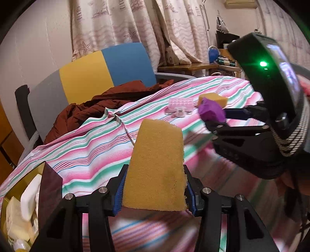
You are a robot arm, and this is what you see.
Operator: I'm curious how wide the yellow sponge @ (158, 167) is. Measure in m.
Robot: About 0.043 metres
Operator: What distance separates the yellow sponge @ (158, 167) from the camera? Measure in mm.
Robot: About 90 millimetres
